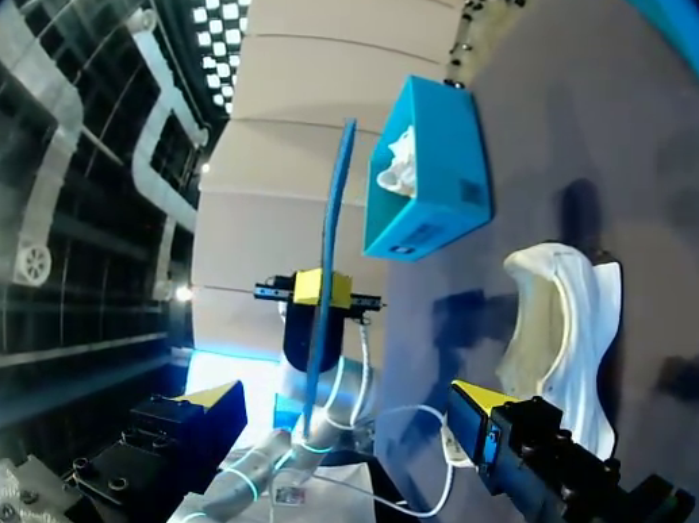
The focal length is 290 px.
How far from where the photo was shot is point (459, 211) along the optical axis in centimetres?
42.4

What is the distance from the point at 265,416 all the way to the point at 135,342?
4519 mm

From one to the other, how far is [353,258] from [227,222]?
0.916 m

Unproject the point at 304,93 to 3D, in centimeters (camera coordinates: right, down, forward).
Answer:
(-36.0, -138.4, 203.5)

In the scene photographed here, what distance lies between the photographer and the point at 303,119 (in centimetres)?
213.1

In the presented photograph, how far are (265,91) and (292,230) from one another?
4.097ft

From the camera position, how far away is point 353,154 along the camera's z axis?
211.2 centimetres

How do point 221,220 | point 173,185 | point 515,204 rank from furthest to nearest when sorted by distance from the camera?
point 173,185, point 221,220, point 515,204

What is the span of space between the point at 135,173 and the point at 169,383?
4.503m

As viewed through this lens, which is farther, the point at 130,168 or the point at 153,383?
the point at 153,383

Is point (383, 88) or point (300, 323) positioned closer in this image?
point (300, 323)

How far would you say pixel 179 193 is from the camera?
16.884 feet

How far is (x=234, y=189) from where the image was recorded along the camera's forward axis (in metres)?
1.811

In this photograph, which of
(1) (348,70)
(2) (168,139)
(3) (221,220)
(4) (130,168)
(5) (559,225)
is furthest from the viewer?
(2) (168,139)

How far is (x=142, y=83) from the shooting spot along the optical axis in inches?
124.83

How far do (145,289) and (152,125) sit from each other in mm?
3163

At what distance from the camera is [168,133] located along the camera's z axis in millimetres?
4360

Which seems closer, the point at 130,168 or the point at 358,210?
the point at 358,210

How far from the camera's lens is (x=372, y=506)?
0.711 m

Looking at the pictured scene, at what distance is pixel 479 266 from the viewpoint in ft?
1.495

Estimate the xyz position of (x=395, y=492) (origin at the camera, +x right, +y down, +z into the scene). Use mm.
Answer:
(171, 835, 775)

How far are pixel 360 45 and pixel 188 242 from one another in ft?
16.952

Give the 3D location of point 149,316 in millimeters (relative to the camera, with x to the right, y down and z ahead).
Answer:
(-4070, 1049, 4677)
